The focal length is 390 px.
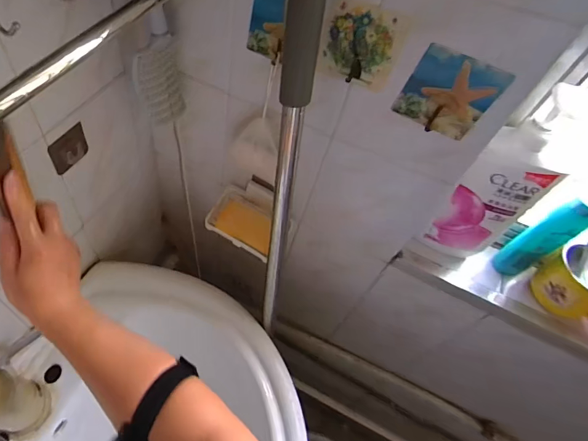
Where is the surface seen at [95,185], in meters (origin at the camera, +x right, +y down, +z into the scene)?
(-0.310, -0.054, 0.567)

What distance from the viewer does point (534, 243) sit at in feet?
1.962

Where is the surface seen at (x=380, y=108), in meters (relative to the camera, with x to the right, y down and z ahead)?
(0.092, -0.126, 0.443)

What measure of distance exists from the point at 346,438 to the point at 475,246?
107.6 cm

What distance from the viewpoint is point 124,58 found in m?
0.472

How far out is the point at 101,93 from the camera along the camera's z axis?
0.472 meters

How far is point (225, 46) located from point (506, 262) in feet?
1.657

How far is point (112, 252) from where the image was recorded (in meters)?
0.721

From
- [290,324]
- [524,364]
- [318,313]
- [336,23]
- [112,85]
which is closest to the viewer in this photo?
[336,23]

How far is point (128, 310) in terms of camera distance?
0.636 meters

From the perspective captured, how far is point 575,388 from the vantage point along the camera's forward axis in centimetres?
75.8

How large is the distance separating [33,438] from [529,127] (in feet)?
2.497

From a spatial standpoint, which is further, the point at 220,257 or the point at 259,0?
the point at 220,257

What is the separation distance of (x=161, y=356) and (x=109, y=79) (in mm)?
349

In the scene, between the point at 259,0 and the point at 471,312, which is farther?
the point at 471,312

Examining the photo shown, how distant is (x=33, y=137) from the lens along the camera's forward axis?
401mm

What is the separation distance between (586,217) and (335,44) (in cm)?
37.7

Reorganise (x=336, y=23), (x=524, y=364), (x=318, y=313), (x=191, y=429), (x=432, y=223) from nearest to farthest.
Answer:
(x=191, y=429) → (x=336, y=23) → (x=432, y=223) → (x=524, y=364) → (x=318, y=313)

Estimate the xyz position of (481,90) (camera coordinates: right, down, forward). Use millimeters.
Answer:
(172, -124, 389)

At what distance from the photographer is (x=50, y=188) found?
0.464 m

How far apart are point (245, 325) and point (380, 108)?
438 mm

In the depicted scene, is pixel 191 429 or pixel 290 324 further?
pixel 290 324

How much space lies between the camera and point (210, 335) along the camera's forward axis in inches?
26.39
